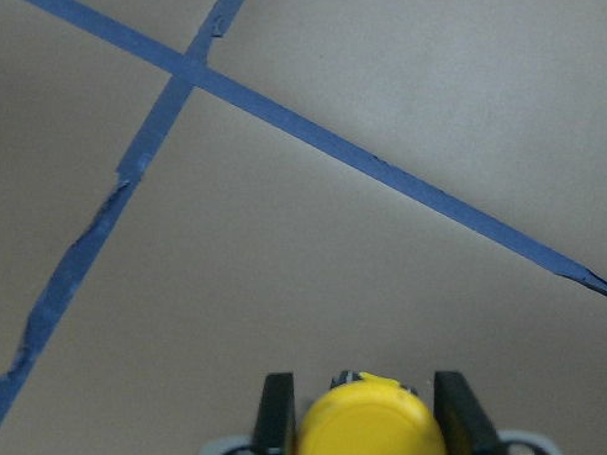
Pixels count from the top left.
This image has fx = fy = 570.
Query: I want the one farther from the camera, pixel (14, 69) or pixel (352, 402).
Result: pixel (14, 69)
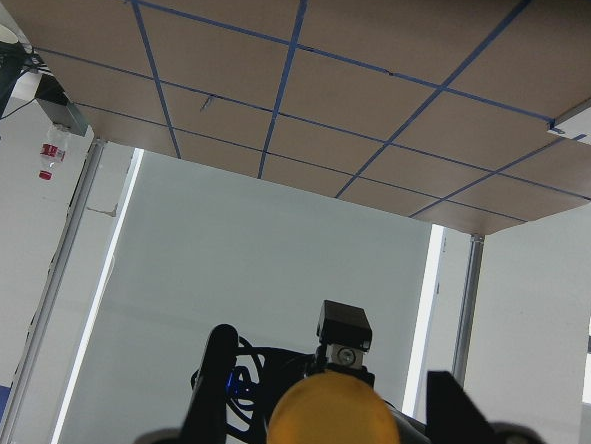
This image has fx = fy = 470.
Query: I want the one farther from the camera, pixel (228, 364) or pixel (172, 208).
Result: pixel (172, 208)
